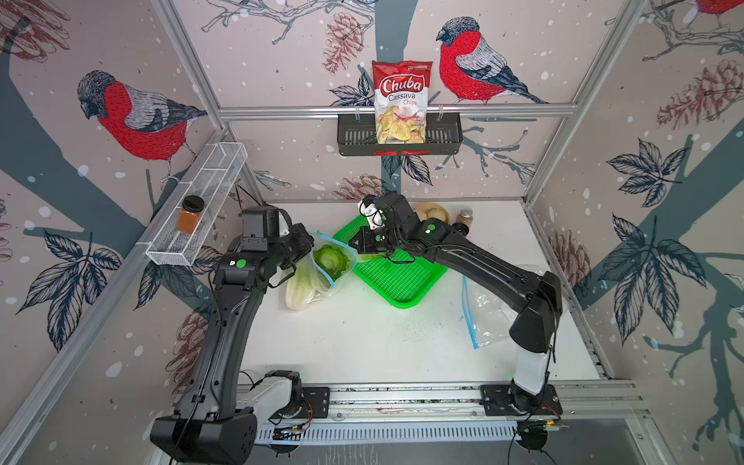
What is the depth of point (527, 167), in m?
1.19
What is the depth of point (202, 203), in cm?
67.7
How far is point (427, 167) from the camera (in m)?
1.18
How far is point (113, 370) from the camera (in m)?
0.59
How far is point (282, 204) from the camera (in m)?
1.26
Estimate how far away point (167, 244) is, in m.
0.69
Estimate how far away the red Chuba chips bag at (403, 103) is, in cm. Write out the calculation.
Real span ≈ 24.5 cm
Edges: (403, 62), (403, 144)
Span in pixels = 144 - 62 = 82 px
Focal length ≈ 280 px
Depth = focal length × real span / span in pixels = 280 × 24.5 / 82 = 83.7 cm
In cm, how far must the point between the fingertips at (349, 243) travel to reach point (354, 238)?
3.2
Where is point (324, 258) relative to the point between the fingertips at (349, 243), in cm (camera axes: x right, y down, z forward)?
-7.8, 4.7, 6.1
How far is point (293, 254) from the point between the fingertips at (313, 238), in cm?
12.5
